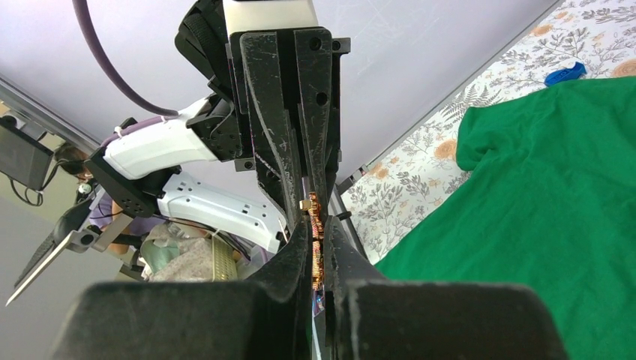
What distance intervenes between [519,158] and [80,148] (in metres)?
0.830

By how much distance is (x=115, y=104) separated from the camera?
66.2cm

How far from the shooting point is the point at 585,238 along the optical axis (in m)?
0.343

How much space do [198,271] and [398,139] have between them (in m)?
0.590

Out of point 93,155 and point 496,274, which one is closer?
point 496,274

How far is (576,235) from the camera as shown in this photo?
1.155 feet

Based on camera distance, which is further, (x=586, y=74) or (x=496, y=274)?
(x=586, y=74)

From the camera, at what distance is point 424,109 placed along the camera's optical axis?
78.8 centimetres

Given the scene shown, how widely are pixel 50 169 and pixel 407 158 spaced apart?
2.551 feet

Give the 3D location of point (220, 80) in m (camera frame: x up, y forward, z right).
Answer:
(0.094, 0.294, -0.091)

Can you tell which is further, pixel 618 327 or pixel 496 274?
pixel 496 274

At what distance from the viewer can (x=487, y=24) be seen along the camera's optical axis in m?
0.713

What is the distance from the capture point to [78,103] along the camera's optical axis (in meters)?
0.653

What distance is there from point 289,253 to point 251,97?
0.134 meters

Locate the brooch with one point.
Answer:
(315, 243)

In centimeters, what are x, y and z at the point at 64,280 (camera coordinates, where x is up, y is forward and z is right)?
(-60.9, 201.0, -161.2)

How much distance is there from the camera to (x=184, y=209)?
484 millimetres

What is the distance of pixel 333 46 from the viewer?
0.212 meters
